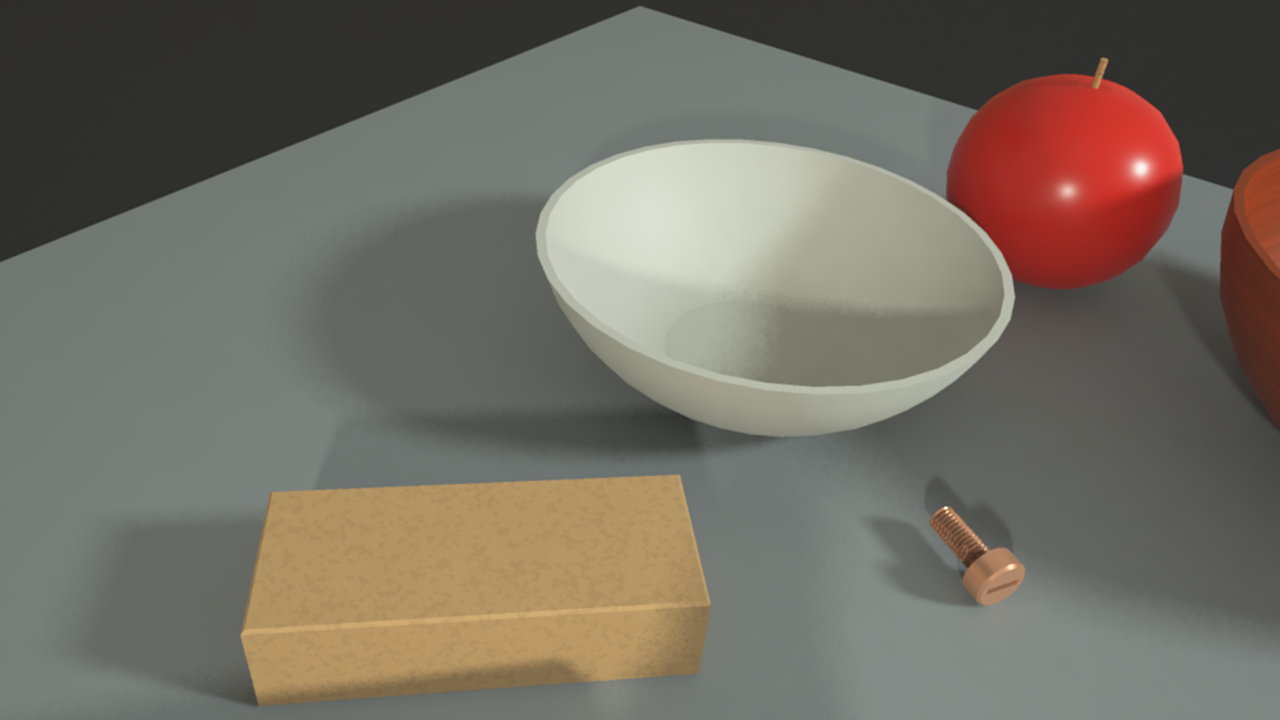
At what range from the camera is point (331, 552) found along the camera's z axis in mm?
232

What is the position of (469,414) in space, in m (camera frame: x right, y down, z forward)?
(-0.053, 0.017, 0.314)

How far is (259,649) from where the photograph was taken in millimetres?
217

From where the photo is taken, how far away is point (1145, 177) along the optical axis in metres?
0.349

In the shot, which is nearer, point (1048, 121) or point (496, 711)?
point (496, 711)

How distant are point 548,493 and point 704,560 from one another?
0.050 metres

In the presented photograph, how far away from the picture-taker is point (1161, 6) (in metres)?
3.450

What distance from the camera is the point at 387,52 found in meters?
2.614

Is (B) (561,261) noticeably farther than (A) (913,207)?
No

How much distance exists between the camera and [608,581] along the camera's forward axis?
0.758ft

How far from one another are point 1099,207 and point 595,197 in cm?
17.3

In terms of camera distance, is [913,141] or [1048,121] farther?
[913,141]

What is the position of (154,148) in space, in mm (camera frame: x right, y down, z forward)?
(-1010, -440, 2110)

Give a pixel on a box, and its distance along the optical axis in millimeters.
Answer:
[473,588], 226 millimeters

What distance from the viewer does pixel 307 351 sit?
1.090 feet

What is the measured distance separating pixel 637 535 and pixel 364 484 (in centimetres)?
8.9

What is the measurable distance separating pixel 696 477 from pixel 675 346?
0.059 meters

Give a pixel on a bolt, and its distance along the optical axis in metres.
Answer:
(983, 564), 0.262 metres

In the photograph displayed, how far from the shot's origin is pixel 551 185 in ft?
1.427
